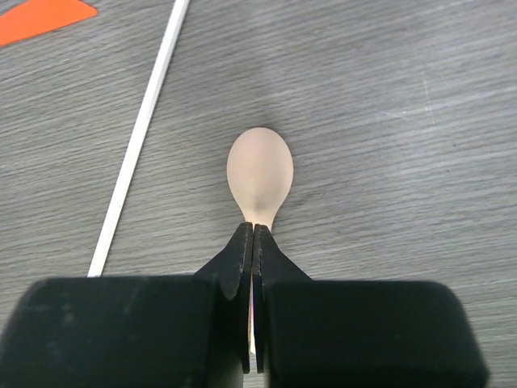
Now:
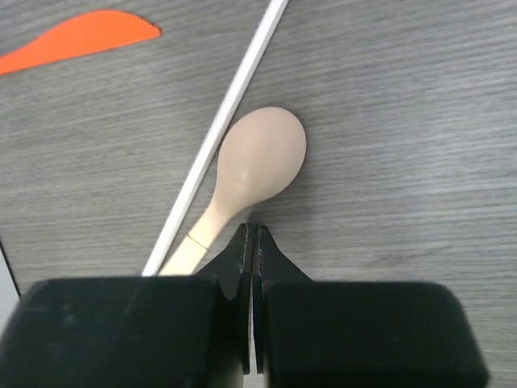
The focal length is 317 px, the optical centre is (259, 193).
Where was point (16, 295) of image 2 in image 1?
on the gripper
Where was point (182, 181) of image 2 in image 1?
[127, 144]
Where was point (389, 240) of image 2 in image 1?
[311, 178]
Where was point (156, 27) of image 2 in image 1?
[92, 7]
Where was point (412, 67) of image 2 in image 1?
[303, 22]
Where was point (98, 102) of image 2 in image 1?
[47, 79]
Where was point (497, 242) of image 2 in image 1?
[399, 168]
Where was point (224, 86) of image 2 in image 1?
[154, 53]
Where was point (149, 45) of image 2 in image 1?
[89, 24]
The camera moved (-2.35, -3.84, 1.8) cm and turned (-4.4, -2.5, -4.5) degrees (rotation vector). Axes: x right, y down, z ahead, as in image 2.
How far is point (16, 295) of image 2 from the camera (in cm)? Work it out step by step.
Match in image 1: it moves with the camera, so can't triangulate
Depth ≈ 3.4 cm
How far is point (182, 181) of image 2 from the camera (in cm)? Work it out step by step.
Match in image 1: (127, 144)
Lens distortion: small
With the camera's turn undone = (127, 144) rotated by (4.4, 2.5, 4.5) degrees = (146, 110)
Parallax in y = 110 - 181 = -71 px
Pixels from centre = 110 - 193 = -83 px
Depth = (focal length · move down - pixels from centre · move ahead) / parallax = (317 · (-3.84) - (-83) · 1.8) / (-71) = (-1217.28 - (-149.4)) / (-71) = -1067.88 / (-71) = 15.0 cm
